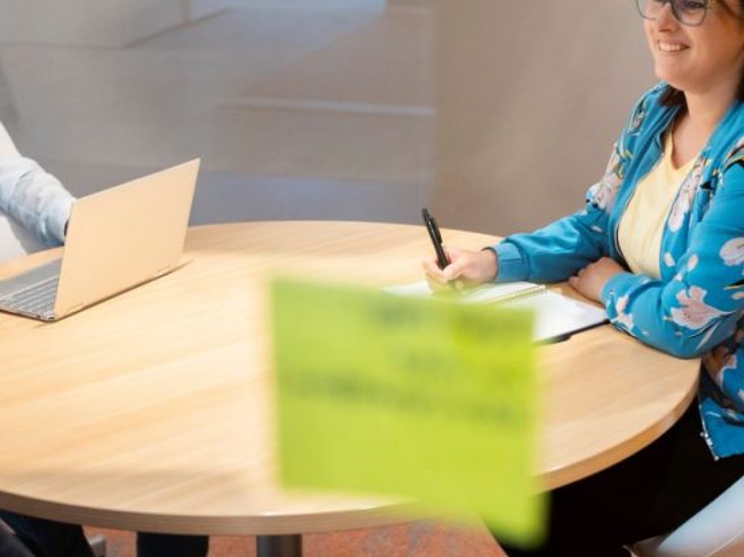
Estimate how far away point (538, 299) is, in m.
1.728
